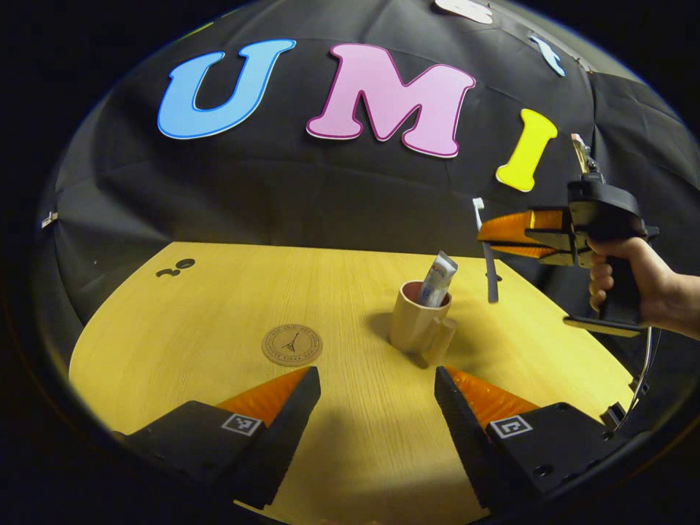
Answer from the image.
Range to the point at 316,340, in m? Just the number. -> 0.33
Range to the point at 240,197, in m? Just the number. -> 0.50
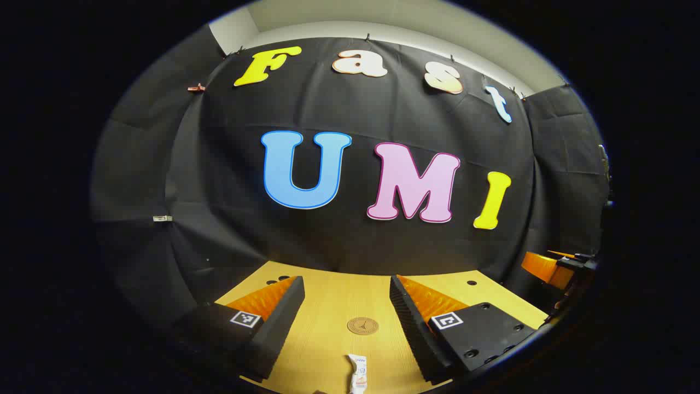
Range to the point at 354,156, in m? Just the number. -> 0.61
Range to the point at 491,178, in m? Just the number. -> 0.61
